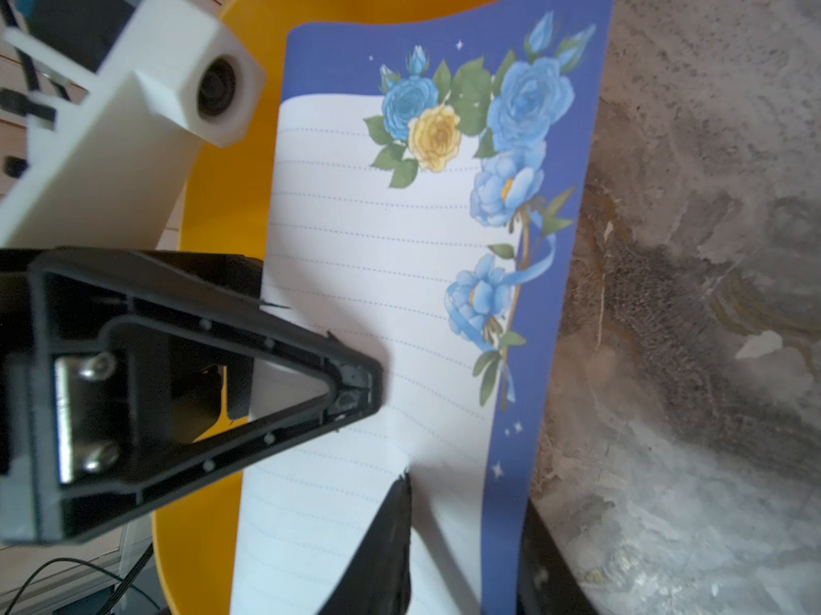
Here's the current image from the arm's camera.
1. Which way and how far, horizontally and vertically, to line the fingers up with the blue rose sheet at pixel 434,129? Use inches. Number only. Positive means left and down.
(+0.3, -3.4)
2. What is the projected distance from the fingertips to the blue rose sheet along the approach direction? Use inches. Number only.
1.5
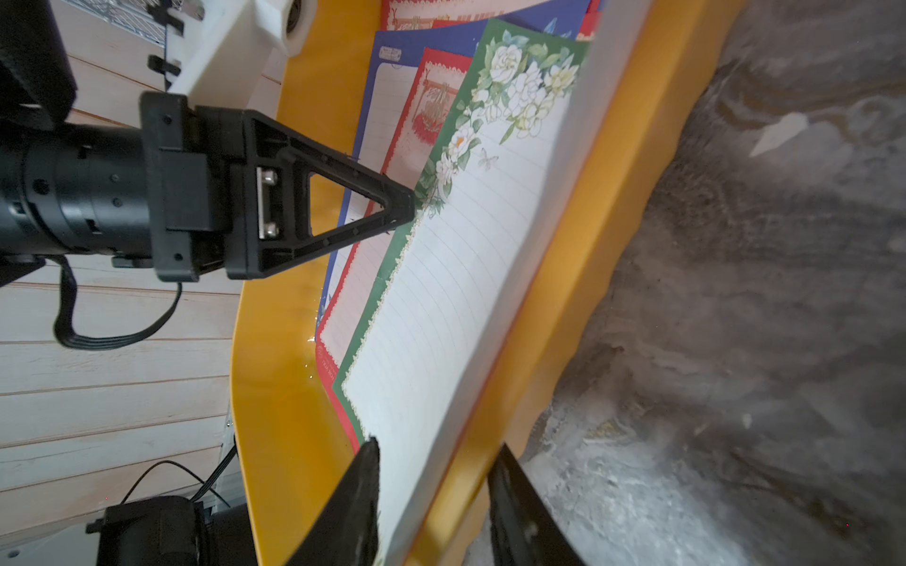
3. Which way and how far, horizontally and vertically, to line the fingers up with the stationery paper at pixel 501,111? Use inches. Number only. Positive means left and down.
(-1.1, -3.4)
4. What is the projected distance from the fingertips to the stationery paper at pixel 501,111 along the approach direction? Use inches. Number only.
3.9
